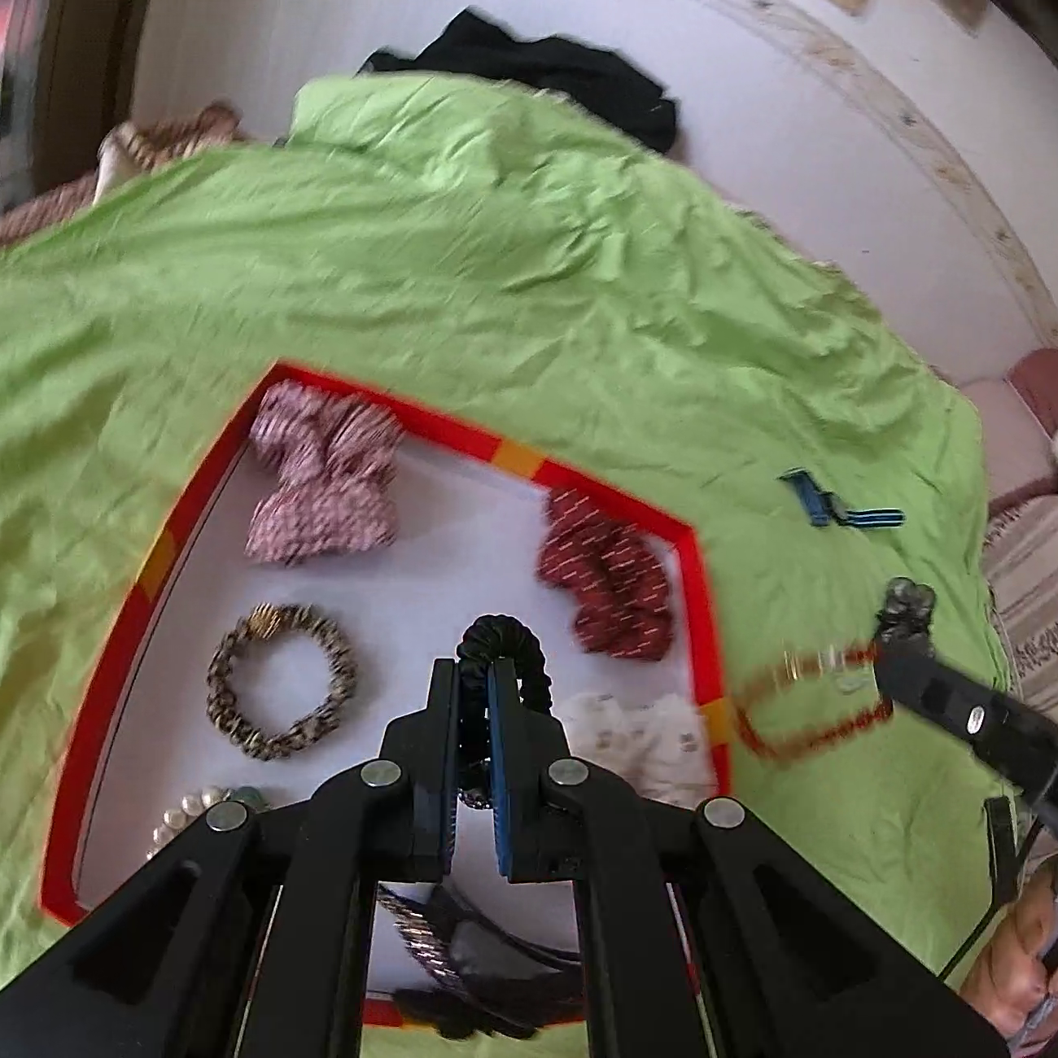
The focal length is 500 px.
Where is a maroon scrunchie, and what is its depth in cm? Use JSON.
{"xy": [605, 595], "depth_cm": 21.9}
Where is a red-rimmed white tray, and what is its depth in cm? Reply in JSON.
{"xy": [154, 570], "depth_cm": 16.1}
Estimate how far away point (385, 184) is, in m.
0.37
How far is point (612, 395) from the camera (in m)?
0.38
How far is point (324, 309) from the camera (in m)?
0.30
